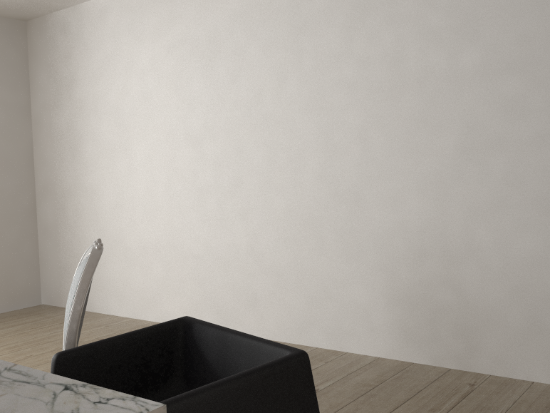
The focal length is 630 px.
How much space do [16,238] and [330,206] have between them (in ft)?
9.47

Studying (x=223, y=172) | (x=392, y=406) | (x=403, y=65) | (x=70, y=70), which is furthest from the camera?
(x=70, y=70)

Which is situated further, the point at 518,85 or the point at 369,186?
the point at 369,186

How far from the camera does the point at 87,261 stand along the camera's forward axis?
6.07 ft

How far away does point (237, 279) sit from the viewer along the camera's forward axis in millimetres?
3993

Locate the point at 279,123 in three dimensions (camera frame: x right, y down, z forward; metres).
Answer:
(0.03, -0.49, 3.72)

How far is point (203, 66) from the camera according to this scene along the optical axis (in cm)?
405

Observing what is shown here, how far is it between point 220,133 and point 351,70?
0.99m

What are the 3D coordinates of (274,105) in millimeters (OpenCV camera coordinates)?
(-3, -600, 3733)

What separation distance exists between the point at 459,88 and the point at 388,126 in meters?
0.41

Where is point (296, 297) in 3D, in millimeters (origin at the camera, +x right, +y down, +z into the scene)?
(127, 531, 3733)

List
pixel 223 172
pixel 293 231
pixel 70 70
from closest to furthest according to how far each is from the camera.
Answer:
pixel 293 231, pixel 223 172, pixel 70 70

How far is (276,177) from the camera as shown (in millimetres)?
3764

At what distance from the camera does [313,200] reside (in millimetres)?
3620

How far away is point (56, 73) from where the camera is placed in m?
4.97

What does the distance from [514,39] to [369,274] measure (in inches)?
54.3

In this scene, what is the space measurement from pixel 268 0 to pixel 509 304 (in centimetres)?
214

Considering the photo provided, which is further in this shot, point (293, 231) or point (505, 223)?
point (293, 231)

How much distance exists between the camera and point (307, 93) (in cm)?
359

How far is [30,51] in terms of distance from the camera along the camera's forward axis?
16.9ft

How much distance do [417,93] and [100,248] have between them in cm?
193

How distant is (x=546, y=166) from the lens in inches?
113

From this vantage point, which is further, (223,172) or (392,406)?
(223,172)
